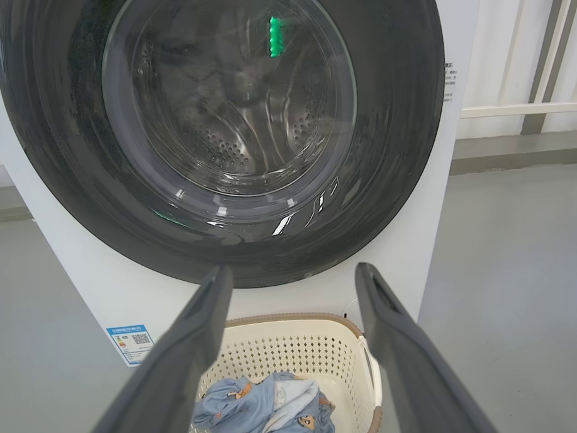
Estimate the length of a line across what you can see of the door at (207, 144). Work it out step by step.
Real size ≈ 46.7 cm
Edges: (20, 144), (433, 144)
Size in the image = 433 - 20 = 413 px
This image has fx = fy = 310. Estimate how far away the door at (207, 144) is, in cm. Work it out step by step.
Depth = focal length × real size / size in the image = 310 × 46.7 / 413 = 35.1 cm
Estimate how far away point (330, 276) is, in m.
0.525
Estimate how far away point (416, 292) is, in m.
0.571
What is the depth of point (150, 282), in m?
0.477
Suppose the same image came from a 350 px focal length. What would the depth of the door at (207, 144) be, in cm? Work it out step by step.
Depth = focal length × real size / size in the image = 350 × 46.7 / 413 = 39.6 cm
